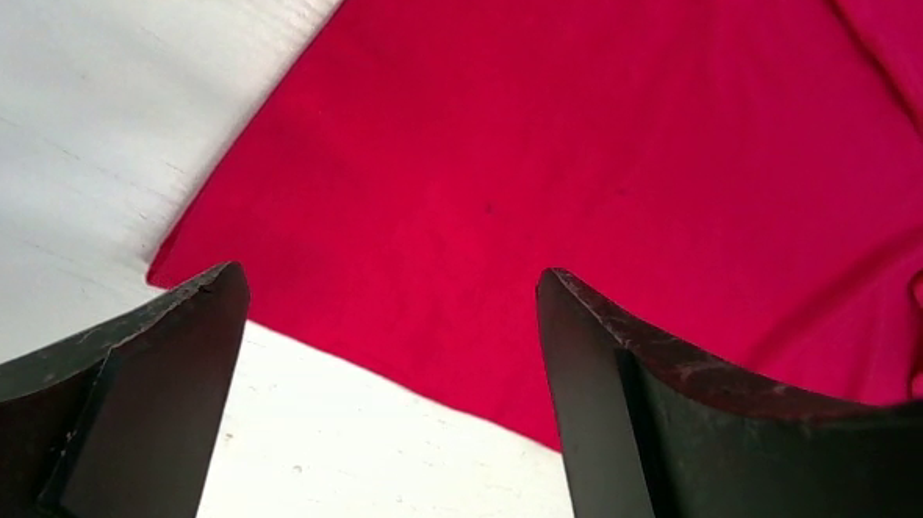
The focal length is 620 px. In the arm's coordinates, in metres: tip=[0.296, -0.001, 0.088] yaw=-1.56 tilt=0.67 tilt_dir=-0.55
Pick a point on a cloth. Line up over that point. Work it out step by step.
Cloth: at (598, 71)
Going straight down, the gripper lands at: (314, 196)
Error right in the image ≈ 0.112 m
Error up in the image ≈ 0.039 m
Image right, in the arm's axes = (cos(yaw), sin(yaw)) = (cos(-1.56), sin(-1.56)) = (0.011, -1.000)
Image up, in the arm's axes = (-sin(yaw), cos(yaw)) = (1.000, 0.011)
Move = error right × image right + error up × image up = 0.112 × (0.011, -1.000) + 0.039 × (1.000, 0.011) = (0.040, -0.112) m
Goal = tip + move = (0.296, -0.001) + (0.040, -0.112) = (0.336, -0.113) m
Length of the move = √(0.040² + (-0.112)²) = 0.119 m
Lined up before the move (within 0.02 m)? 0.119 ≥ 0.02, so no
